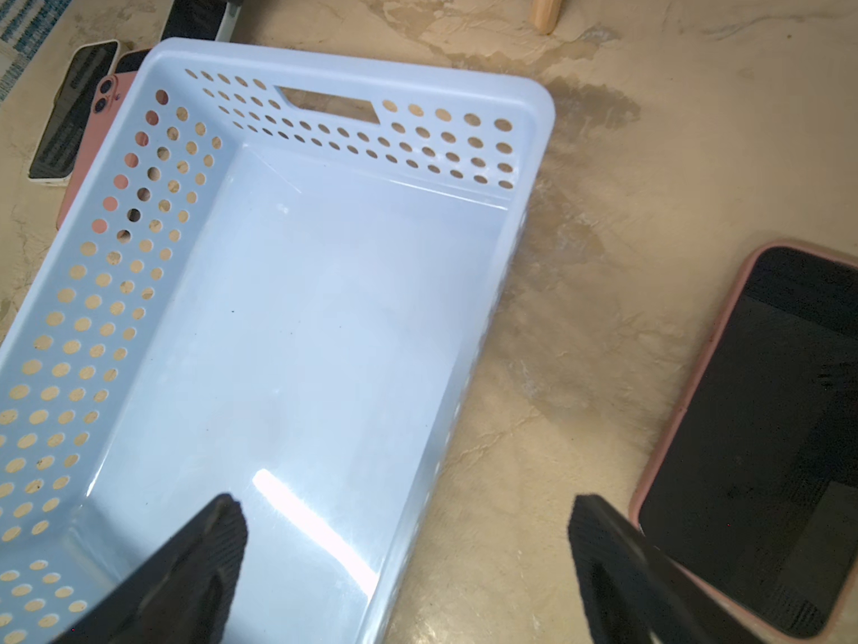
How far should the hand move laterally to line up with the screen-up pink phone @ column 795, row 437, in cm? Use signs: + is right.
+17.3
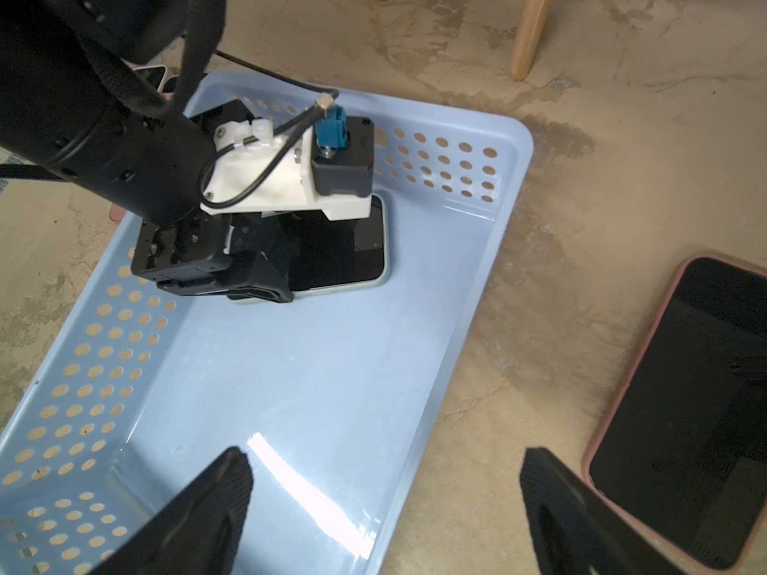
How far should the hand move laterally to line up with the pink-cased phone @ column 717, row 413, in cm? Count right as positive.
+18.5
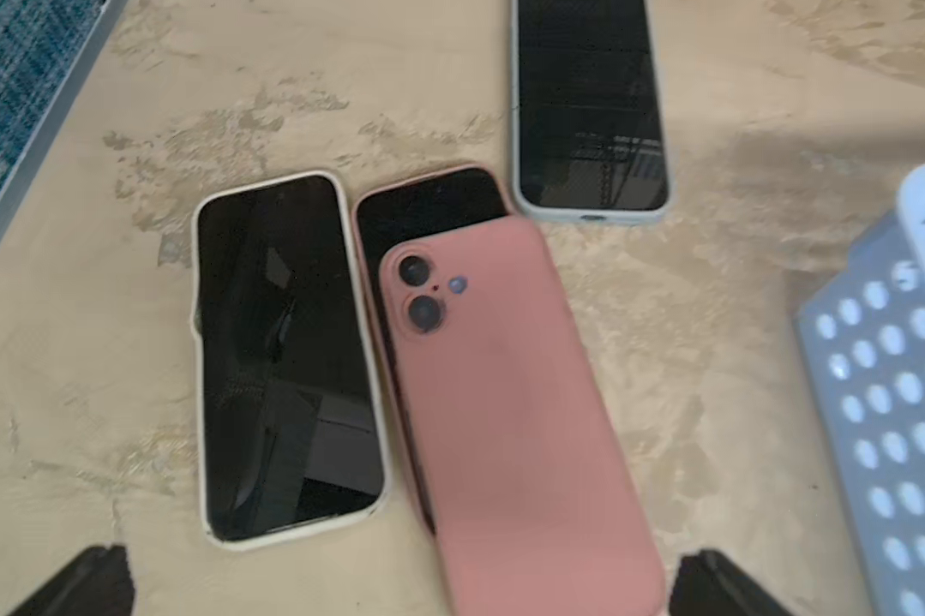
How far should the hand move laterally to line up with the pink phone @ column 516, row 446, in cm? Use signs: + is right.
+4.1
